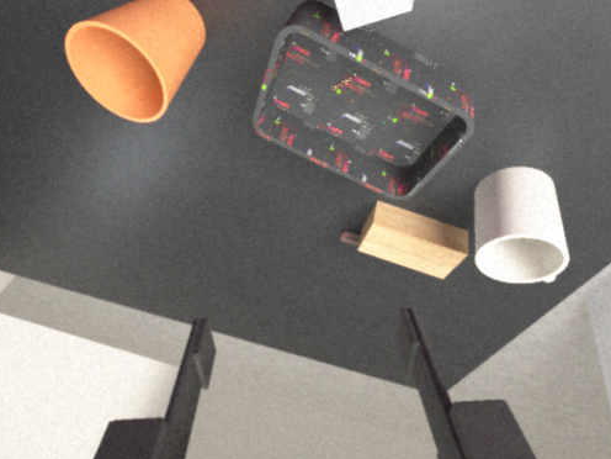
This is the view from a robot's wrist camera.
sensor-to-block at 413,239 distance:
16.6 inches
distance camera to the mug at 519,215:
12.5 inches
point 575,78 distance to camera:
11.1 inches
camera depth of the cup at 125,67:
12.6 inches
distance the tray at 364,110 to the cup at 125,67:
8.5 inches
the tray at 364,110 range from camera:
13.7 inches
true distance point 275,95 to the block at 413,239:
8.6 inches
point 138,115/point 275,95 closer to camera:
point 138,115
